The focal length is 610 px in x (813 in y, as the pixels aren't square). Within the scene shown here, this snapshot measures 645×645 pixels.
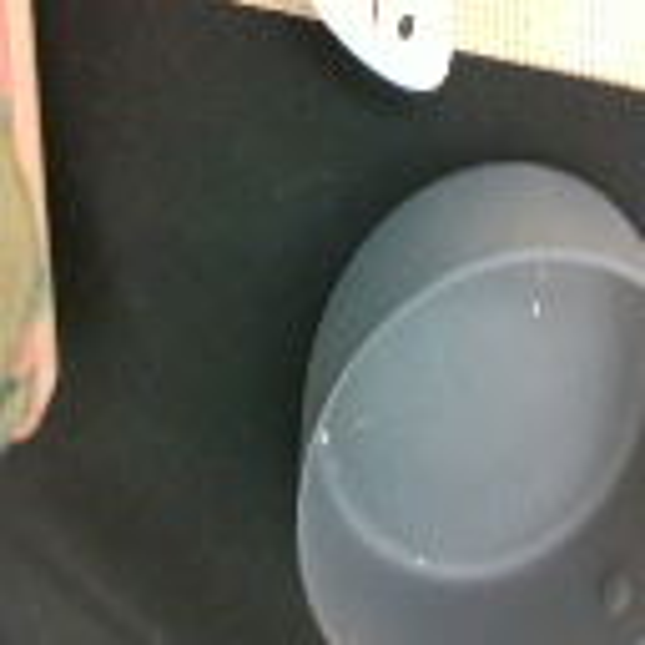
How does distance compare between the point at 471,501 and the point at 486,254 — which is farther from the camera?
the point at 471,501

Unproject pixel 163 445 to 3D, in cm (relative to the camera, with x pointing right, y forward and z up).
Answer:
(-5.0, 19.5, -2.8)

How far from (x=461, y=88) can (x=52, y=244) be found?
11.4cm

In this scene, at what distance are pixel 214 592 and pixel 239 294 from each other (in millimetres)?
89

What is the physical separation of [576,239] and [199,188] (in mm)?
95

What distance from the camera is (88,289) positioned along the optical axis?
0.175m

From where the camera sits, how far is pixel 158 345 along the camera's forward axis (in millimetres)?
182

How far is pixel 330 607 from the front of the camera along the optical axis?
0.182 m

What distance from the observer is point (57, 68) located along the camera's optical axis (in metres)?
0.154

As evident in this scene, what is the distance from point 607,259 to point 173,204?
109mm

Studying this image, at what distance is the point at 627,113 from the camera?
16.0cm

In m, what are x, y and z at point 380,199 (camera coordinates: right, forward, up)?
(0.016, 0.167, 0.026)

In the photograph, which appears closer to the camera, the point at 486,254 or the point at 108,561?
the point at 486,254

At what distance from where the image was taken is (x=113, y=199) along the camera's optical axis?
0.166 metres

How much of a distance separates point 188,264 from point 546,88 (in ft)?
0.332

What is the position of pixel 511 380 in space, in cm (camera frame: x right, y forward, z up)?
(5.8, 18.7, -1.2)

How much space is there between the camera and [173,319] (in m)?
0.179

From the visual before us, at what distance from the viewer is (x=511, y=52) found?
154 mm

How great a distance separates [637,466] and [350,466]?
0.089 m

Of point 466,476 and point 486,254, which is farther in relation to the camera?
point 466,476

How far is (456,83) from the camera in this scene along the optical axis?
0.157m
